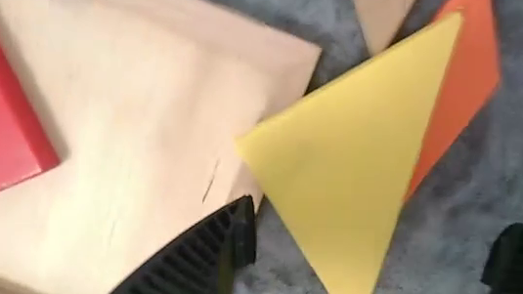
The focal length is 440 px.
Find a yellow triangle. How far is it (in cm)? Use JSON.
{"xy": [331, 160], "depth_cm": 12.4}
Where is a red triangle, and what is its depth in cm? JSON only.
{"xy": [472, 77], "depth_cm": 12.6}
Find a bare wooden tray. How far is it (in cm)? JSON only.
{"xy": [145, 77], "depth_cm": 13.6}
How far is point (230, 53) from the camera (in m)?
0.134
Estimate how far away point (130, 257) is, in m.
0.148
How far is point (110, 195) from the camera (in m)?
0.144
